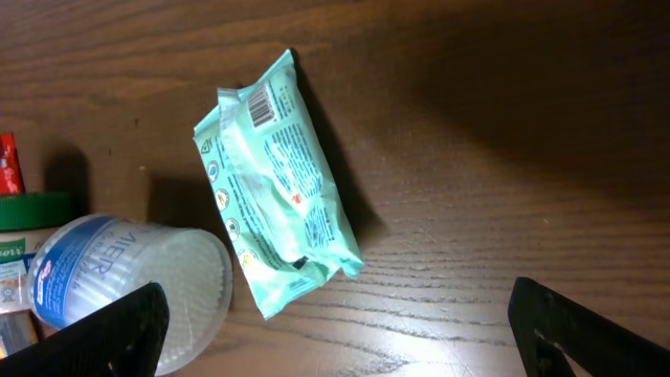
> What size is the pale green wipes packet along its longest edge?
12.7 cm
